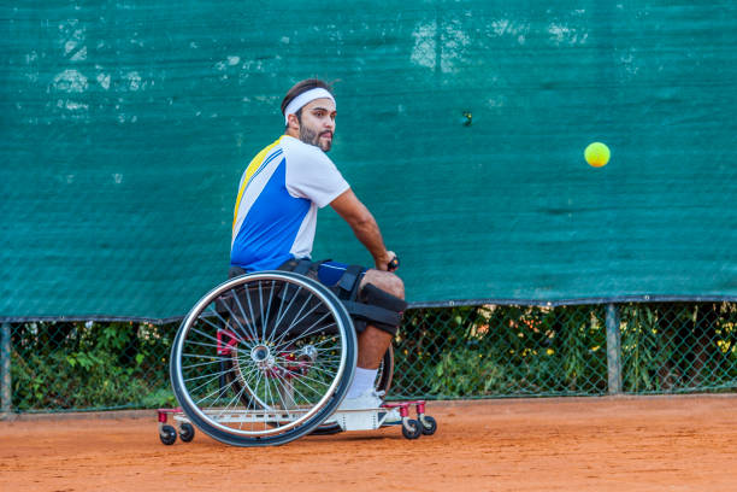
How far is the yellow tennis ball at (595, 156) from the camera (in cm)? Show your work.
Edges: (583, 154), (611, 154)
Real size: about 12.7 cm
Apparent size = 611 - 583 = 28 px
Focal length: about 2000 px
Depth = focal length * real size / apparent size = 2000 * 12.7 / 28 = 907.1 cm
